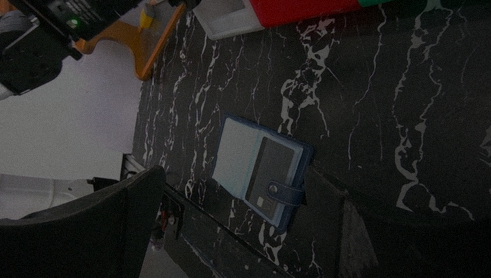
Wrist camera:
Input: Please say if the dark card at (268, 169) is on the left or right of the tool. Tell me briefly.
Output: Should be right.
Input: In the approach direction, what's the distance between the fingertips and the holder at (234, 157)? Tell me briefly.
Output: Approximately 12.3 cm.
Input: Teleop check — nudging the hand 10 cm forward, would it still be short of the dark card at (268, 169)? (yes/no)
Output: no
